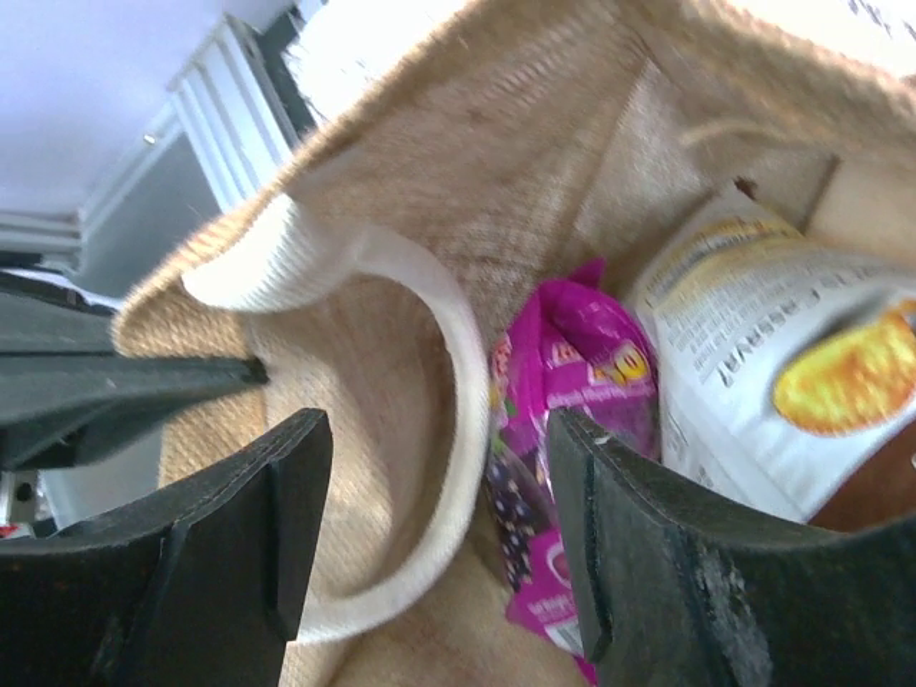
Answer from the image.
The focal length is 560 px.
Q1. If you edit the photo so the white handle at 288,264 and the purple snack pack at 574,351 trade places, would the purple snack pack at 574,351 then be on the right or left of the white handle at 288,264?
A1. left

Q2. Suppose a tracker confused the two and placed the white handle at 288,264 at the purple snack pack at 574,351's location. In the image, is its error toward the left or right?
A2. right

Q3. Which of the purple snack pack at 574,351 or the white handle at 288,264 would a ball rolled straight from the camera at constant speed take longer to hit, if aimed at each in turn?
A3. the purple snack pack

